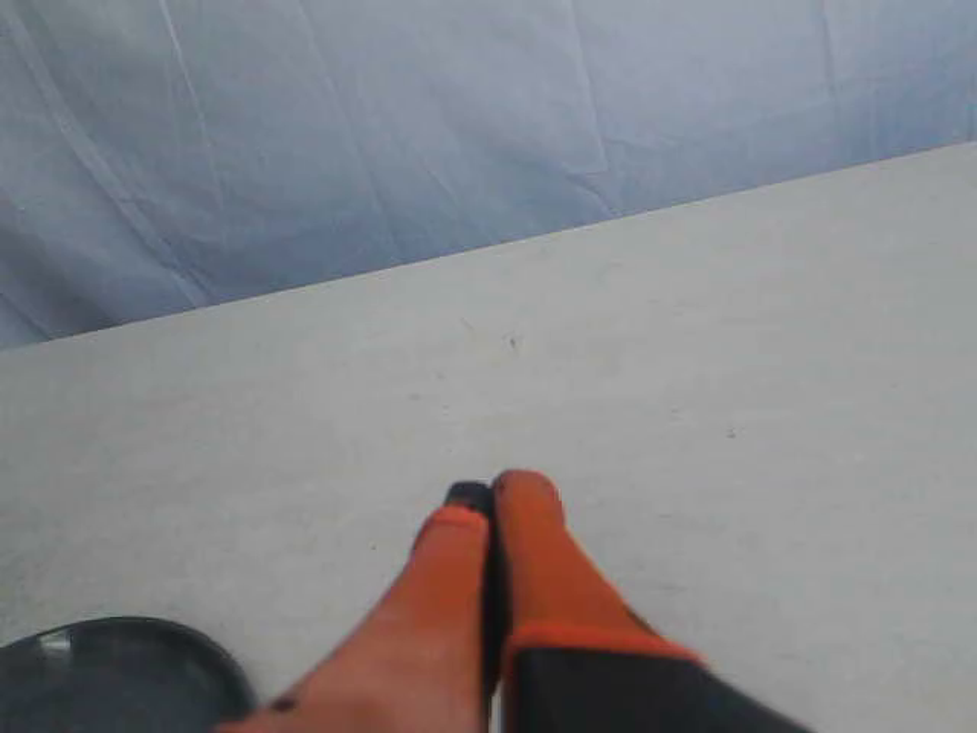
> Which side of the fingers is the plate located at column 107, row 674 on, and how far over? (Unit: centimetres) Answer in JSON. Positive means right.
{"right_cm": -18.1}
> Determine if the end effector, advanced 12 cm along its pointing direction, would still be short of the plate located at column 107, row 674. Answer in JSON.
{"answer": true}
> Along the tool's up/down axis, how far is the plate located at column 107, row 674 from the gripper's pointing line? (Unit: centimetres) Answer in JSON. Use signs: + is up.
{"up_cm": -21.1}
